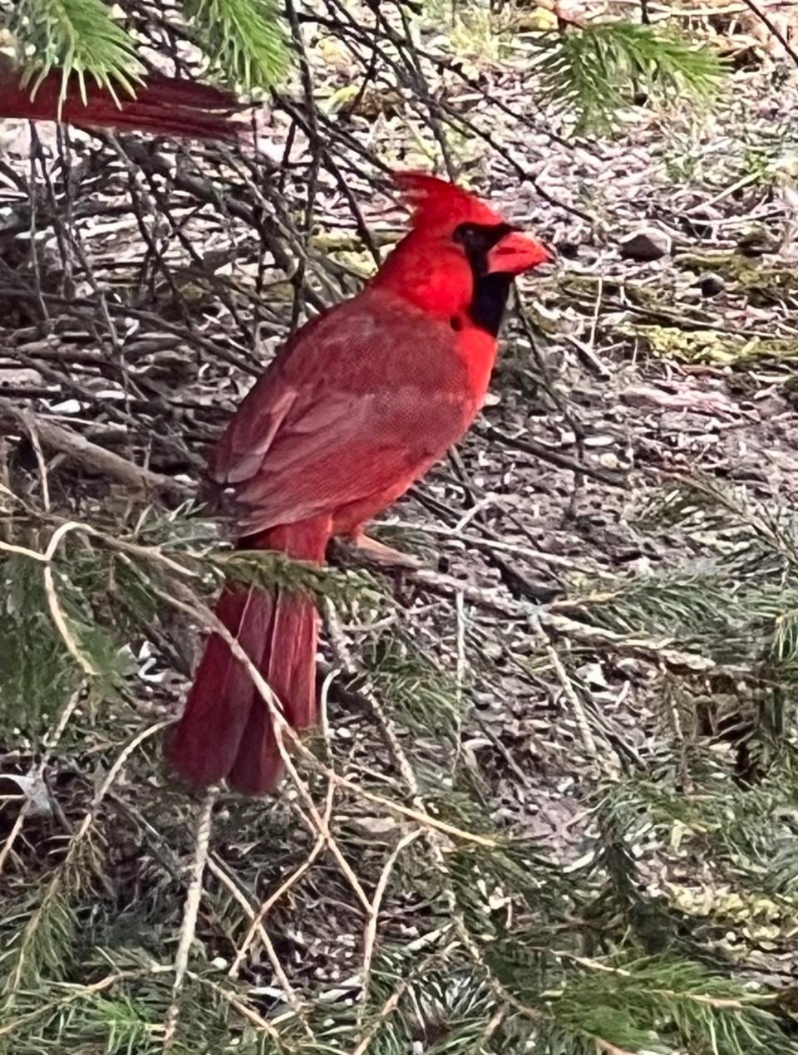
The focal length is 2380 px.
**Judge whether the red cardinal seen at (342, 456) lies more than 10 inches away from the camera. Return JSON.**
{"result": true}

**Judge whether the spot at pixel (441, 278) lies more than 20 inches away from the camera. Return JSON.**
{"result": true}

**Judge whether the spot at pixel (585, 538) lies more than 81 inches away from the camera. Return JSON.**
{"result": false}

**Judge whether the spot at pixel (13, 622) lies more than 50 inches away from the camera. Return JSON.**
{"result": false}

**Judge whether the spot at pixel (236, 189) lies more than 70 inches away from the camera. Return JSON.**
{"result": false}

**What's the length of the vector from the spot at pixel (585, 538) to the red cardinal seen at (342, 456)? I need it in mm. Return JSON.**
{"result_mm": 293}

